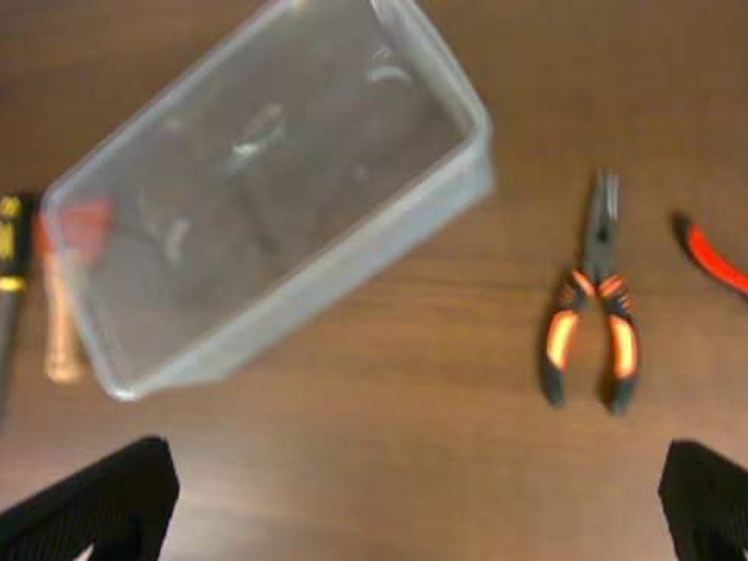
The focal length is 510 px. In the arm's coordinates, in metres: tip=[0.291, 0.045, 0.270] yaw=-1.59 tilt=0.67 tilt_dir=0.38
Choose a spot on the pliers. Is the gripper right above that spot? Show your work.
Pliers: at (594, 281)
Where the gripper would land: (535, 398)
Gap right in the picture ≈ 0.043 m
Gap up in the picture ≈ 0.081 m
Picture right, in the arm's axes = (cos(yaw), sin(yaw)) = (cos(-1.59), sin(-1.59)) = (-0.019, -1.000)
Picture up, in the arm's axes = (-sin(yaw), cos(yaw)) = (1.000, -0.019)
Move = gap right × picture right + gap up × picture up = 0.043 × (-0.019, -1.000) + 0.081 × (1.000, -0.019) = (0.080, -0.045) m
New position = tip + move = (0.291, 0.045) + (0.080, -0.045) = (0.371, 0.000) m
Length of the move = √(0.080² + (-0.045)²) = 0.092 m
Lined up (within 0.02 m)? 0.092 ≥ 0.02, so no
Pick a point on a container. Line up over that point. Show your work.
Container: at (299, 161)
Where the gripper would land: (535, 398)
Gap right in the picture ≈ -0.200 m
Gap up in the picture ≈ 0.202 m
Picture right, in the arm's axes = (cos(yaw), sin(yaw)) = (cos(-1.59), sin(-1.59)) = (-0.019, -1.000)
Picture up, in the arm's axes = (-sin(yaw), cos(yaw)) = (1.000, -0.019)
Move = gap right × picture right + gap up × picture up = -0.200 × (-0.019, -1.000) + 0.202 × (1.000, -0.019) = (0.206, 0.196) m
New position = tip + move = (0.291, 0.045) + (0.206, 0.196) = (0.497, 0.241) m
Length of the move = √(0.206² + 0.196²) = 0.284 m
Lined up before the move (within 0.02 m)? 0.284 ≥ 0.02, so no
